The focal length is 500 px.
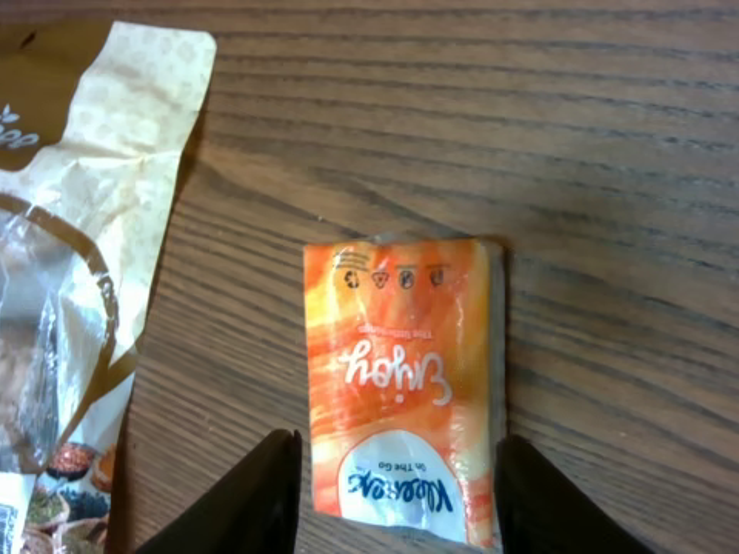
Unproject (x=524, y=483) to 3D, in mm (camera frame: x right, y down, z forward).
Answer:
(23, 31, 73)

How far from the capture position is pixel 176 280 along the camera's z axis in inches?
7.18

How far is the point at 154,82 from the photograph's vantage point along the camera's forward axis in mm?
174

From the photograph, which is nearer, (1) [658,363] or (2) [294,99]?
(1) [658,363]

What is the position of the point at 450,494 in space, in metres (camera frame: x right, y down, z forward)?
(0.019, 0.051, 0.117)

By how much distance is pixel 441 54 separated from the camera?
14.3 cm

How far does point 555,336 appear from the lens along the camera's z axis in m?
0.14

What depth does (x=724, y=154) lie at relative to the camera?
11.7 centimetres

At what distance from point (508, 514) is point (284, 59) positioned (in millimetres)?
145

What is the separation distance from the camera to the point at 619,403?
0.13 meters

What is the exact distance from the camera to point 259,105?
16.6 centimetres

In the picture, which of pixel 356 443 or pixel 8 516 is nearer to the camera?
pixel 356 443

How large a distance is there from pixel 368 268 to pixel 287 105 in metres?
0.07

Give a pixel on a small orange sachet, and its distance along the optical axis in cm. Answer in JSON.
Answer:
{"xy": [404, 370], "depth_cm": 12.0}

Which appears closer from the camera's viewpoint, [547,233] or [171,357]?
[547,233]

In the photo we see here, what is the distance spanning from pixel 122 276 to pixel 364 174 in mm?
93

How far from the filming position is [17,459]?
18.0 centimetres

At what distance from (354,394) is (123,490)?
12.8 cm
